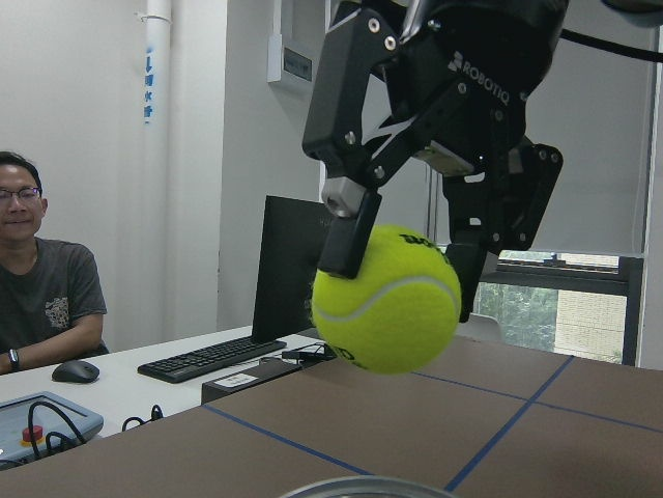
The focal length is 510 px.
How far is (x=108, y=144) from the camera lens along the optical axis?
99.83 inches

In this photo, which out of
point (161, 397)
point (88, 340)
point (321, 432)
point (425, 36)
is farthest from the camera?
point (88, 340)

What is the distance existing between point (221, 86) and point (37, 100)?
804 millimetres

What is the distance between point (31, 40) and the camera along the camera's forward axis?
2.222m

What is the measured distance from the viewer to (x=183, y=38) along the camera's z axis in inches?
101.28

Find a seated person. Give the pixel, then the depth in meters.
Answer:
[41,281], 1.587 meters

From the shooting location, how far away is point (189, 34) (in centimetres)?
255.4

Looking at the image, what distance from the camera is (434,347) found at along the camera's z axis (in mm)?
280

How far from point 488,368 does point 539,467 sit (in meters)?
0.463

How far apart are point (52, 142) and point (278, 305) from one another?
6.046ft

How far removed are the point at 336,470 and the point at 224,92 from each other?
7.285 ft

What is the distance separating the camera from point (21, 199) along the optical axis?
4.744ft

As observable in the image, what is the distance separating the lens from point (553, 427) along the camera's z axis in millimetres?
774

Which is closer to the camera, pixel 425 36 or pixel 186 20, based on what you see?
pixel 425 36

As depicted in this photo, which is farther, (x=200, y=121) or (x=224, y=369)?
(x=200, y=121)

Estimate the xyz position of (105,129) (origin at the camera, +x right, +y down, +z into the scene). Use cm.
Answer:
(-134.0, -59.8, 251.6)

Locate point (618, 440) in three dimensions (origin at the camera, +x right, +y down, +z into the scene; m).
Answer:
(0.359, 0.280, 0.738)

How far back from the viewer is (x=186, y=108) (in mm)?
2577
